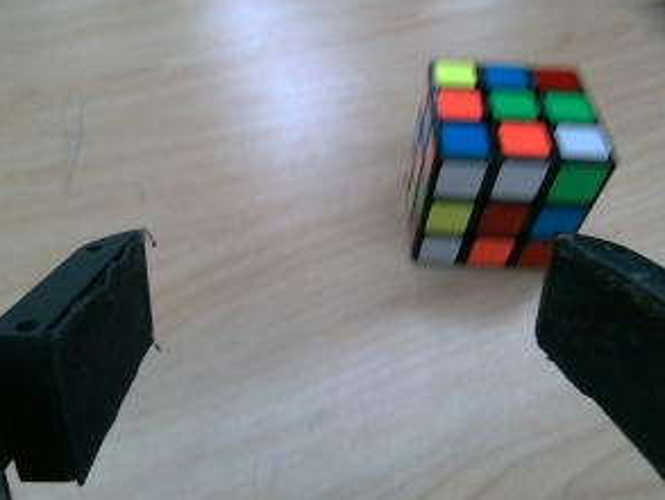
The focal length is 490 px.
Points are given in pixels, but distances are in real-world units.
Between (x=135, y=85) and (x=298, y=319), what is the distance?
185 mm

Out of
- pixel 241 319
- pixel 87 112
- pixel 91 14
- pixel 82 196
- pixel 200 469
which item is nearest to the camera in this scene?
pixel 200 469

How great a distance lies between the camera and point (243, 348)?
17.6 cm

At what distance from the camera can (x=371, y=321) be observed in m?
0.18

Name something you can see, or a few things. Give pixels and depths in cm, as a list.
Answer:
- colourful puzzle cube (509, 164): 16.1 cm

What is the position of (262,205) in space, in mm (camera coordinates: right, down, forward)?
(-32, -20, 221)

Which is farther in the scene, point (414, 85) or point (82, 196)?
point (414, 85)

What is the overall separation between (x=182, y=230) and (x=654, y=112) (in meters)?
0.25

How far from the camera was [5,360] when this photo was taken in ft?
0.20

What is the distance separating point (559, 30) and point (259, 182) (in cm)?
22.6

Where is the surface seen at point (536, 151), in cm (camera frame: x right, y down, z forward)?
(6.4, -3.1, 16.0)

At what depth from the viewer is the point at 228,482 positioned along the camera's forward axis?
0.15 metres

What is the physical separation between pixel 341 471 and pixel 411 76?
220 mm

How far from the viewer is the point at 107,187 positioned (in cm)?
22.6

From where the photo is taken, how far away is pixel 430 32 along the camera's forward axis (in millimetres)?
319

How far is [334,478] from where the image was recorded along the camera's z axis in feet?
0.49

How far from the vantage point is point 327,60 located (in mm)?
297

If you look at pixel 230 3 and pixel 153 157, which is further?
pixel 230 3
